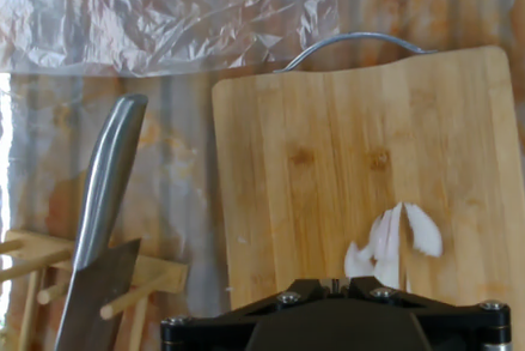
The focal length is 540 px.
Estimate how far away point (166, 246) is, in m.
0.46
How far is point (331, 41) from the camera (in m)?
0.44
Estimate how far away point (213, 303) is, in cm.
45.2
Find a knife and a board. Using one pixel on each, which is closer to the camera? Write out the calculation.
Knife: at (111, 163), depth ≈ 36.2 cm
Board: at (348, 141), depth ≈ 42.7 cm
Depths: 36.2 < 42.7
Closer to the camera: knife
